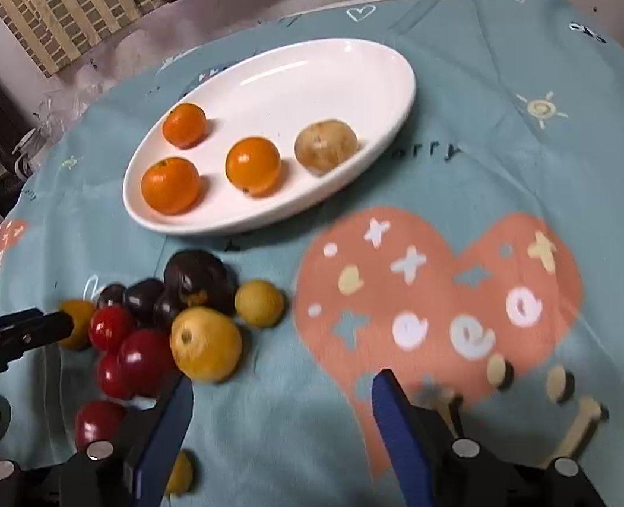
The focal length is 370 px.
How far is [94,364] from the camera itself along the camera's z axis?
0.217 m

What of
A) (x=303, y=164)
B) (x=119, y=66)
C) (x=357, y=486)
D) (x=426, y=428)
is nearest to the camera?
(x=426, y=428)

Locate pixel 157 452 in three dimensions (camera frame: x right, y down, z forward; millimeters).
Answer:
(-38, 49, 74)

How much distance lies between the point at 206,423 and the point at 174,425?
8.8cm

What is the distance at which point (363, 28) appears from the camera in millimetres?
387

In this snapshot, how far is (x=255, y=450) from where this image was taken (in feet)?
0.499

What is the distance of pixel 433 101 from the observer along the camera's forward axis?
24.6cm

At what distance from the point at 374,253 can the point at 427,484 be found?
0.460 ft

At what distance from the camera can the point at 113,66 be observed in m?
1.050

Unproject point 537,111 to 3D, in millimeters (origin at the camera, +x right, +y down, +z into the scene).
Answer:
(159, -102, 208)

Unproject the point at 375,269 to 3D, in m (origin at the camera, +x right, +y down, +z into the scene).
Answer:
(0.033, 0.008, 0.189)

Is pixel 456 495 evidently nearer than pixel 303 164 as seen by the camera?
Yes

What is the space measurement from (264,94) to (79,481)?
1.169 feet

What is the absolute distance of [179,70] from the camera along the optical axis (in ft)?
1.682

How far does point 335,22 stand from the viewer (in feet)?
1.405

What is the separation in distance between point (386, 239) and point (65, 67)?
137.5 cm

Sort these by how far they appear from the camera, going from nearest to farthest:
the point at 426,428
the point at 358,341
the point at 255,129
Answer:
1. the point at 426,428
2. the point at 358,341
3. the point at 255,129

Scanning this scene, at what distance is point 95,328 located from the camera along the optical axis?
185 mm

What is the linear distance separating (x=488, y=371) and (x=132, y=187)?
0.954ft

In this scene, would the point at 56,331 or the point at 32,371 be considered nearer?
the point at 56,331

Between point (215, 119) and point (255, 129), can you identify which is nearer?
point (255, 129)

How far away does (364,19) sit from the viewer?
0.409 metres

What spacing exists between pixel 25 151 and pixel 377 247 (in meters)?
1.126
